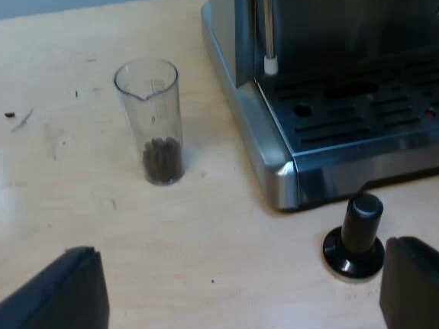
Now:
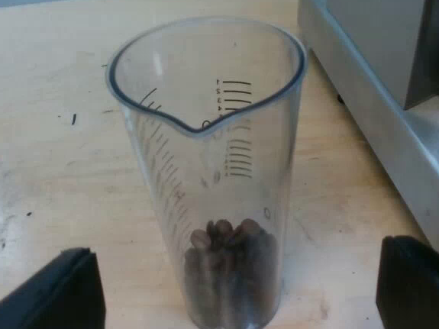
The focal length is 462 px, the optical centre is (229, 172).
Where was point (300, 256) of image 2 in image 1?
[194, 155]
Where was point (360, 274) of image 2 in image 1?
[220, 160]
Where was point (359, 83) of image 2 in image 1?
[223, 74]
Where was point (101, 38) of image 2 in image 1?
[81, 41]
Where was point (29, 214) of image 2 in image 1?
[63, 143]
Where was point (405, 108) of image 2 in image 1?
[236, 87]
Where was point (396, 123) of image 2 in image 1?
[233, 94]
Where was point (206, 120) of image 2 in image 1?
[148, 96]
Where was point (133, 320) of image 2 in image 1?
[122, 182]
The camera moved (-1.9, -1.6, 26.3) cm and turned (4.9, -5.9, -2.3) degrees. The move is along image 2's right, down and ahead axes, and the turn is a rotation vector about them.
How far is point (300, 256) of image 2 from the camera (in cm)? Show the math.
In image 1: (194, 155)
Lens distortion: small
With the camera's turn undone = (194, 155) rotated by (-4.9, 5.9, 2.3) degrees = (242, 194)
Disparity in y = 194 - 256 = -62 px
Pixels from centre = 194 - 172 = 22 px
Depth = (focal length * move down - pixels from centre * move ahead) / disparity = (462 * (-1.6) - 22 * 26.3) / (-62) = (-739.2 - 578.6) / (-62) = -1317.8 / (-62) = 21.3 cm
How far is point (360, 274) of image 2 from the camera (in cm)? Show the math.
In image 1: (220, 160)
Lens distortion: small
With the camera's turn undone = (220, 160) rotated by (-4.9, 5.9, 2.3) degrees = (267, 200)
Disparity in x = 267 - 360 = -93 px
Pixels from centre = 267 - 229 = 38 px
Depth = (focal length * move right - pixels from centre * move ahead) / disparity = (462 * (-1.9) - 38 * 26.3) / (-93) = (-877.8 - 999.4) / (-93) = -1877.2 / (-93) = 20.2 cm
